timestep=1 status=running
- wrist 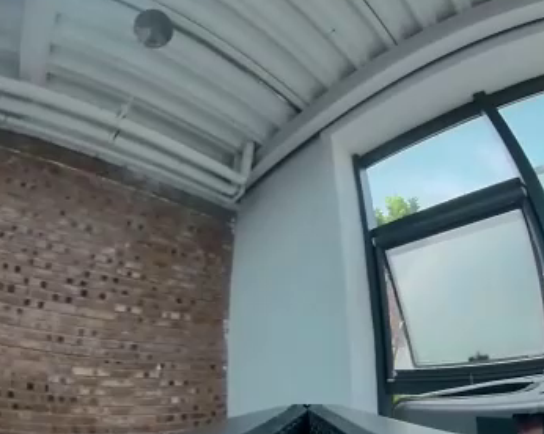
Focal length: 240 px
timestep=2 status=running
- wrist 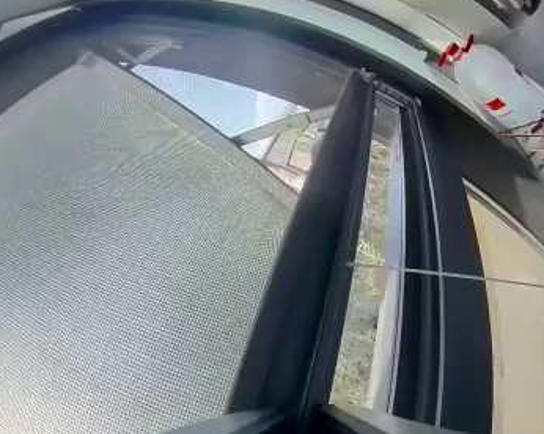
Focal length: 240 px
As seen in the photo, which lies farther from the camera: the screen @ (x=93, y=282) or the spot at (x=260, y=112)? the spot at (x=260, y=112)
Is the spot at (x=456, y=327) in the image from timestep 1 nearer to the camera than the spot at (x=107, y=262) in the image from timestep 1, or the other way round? the spot at (x=456, y=327) in the image from timestep 1
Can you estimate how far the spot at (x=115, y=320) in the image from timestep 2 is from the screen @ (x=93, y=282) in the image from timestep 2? about 0.07 meters
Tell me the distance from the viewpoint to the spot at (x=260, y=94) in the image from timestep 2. about 0.53 meters
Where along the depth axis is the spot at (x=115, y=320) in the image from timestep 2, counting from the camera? about 0.33 meters
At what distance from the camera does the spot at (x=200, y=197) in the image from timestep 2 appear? about 0.53 meters
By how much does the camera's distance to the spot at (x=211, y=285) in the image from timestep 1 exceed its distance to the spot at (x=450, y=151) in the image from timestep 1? about 0.58 meters
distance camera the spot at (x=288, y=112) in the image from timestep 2 about 0.52 meters
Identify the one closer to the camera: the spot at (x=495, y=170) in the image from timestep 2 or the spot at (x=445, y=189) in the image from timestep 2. the spot at (x=445, y=189) in the image from timestep 2
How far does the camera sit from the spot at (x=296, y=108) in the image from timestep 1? about 1.80 meters
